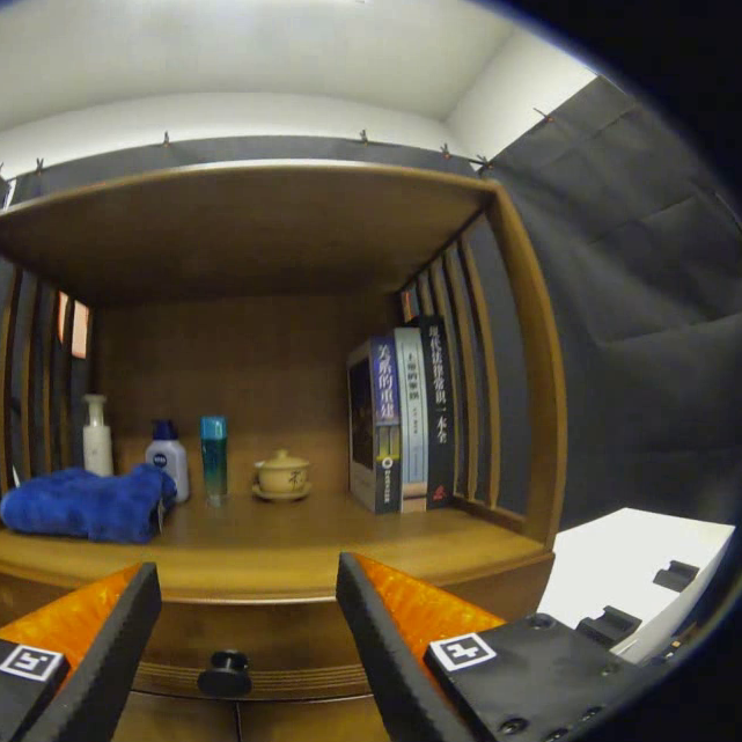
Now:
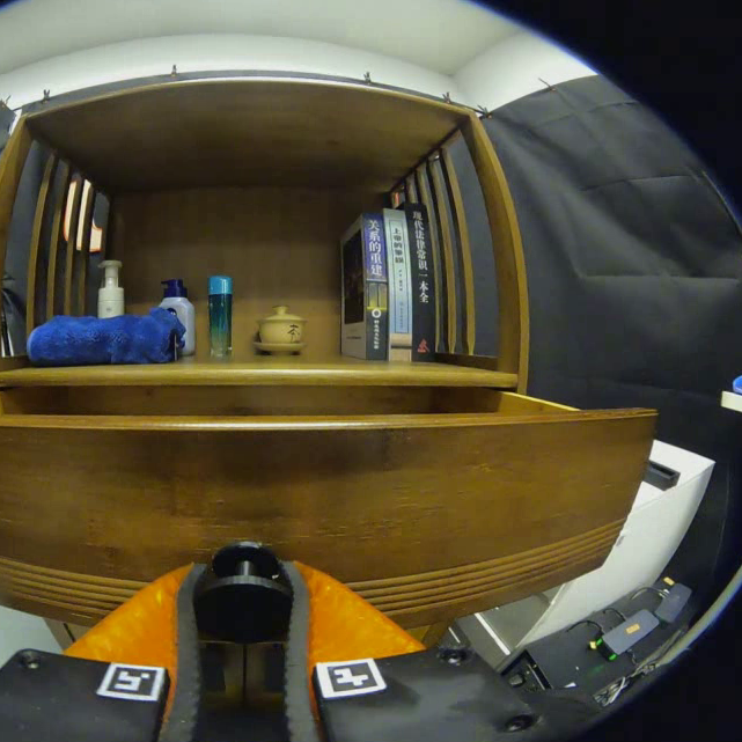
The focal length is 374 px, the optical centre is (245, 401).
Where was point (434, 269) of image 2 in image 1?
[454, 397]
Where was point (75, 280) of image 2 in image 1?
[55, 418]
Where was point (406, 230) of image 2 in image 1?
[421, 355]
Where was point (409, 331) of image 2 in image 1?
[424, 479]
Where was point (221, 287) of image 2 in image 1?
[215, 431]
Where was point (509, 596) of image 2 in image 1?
out of view
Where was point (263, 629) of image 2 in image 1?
on the gripper
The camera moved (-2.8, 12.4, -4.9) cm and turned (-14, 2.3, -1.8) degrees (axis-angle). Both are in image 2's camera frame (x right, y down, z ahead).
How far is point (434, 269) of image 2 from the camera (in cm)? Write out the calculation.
Match in image 1: (454, 397)
Lens distortion: too large to triangulate
Estimated depth: about 47.3 cm
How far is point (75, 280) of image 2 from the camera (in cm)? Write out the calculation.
Match in image 1: (55, 418)
Lens distortion: too large to triangulate
Estimated depth: about 56.1 cm
